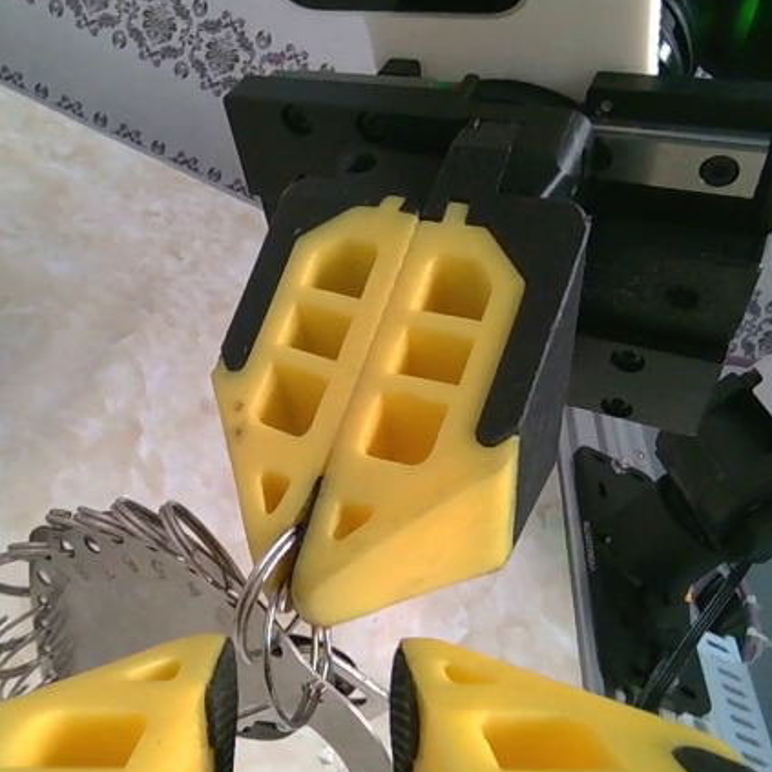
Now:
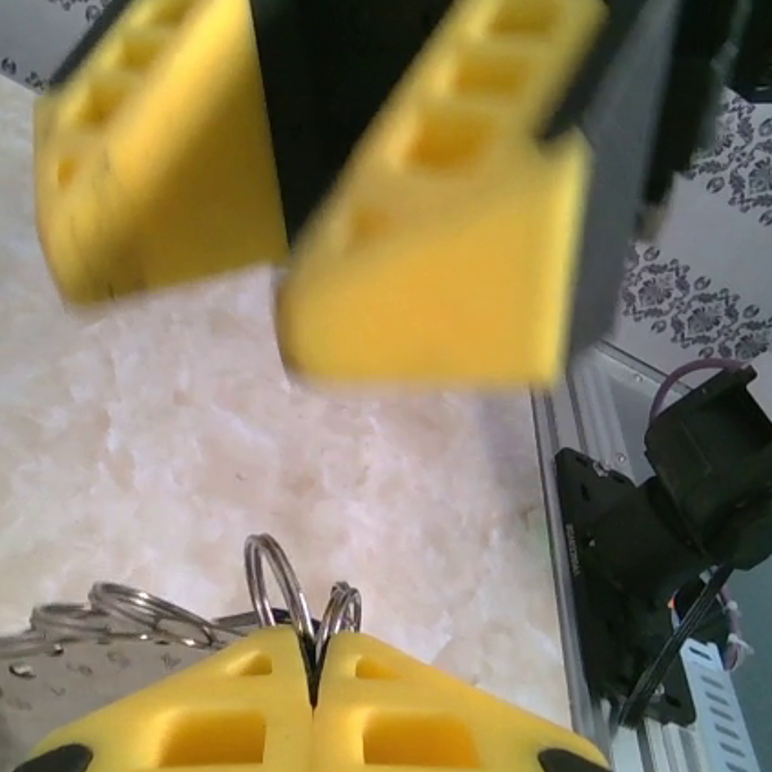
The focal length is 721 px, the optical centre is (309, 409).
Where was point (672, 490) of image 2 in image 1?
[686, 492]
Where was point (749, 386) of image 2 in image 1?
[755, 390]
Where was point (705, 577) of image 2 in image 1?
[724, 571]
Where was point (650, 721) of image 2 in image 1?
[665, 711]
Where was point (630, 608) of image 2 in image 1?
[646, 602]
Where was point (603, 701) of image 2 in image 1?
[618, 692]
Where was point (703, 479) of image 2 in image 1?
[713, 476]
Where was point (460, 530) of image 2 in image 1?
hidden
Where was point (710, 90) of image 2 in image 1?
moved
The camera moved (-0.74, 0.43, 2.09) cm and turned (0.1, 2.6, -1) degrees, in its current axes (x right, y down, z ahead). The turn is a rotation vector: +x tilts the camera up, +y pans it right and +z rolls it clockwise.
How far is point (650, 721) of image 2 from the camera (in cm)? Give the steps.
In image 1: (665, 711)
Lens distortion: small
Without the rotation = (665, 711) rotated by (-0.1, -2.6, 1) degrees = (620, 712)
Disparity in x = 620 - 650 = -30 px
Pixels from centre = 620 - 309 = 311 px
Depth = (focal length · move right - pixels from centre · move ahead) / disparity = (721 · (-0.74) - 311 · 2.09) / (-30) = (-533.54 - 649.99) / (-30) = -1183.53 / (-30) = 39.5 cm
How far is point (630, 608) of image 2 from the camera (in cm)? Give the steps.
In image 1: (646, 602)
Lens distortion: small
Without the rotation = (646, 602) rotated by (-0.1, -2.6, 1) degrees = (604, 605)
Disparity in x = 604 - 630 = -26 px
Pixels from centre = 604 - 309 = 295 px
Depth = (focal length · move right - pixels from centre · move ahead) / disparity = (721 · (-0.74) - 295 · 2.09) / (-26) = (-533.54 - 616.55) / (-26) = -1150.09 / (-26) = 44.2 cm
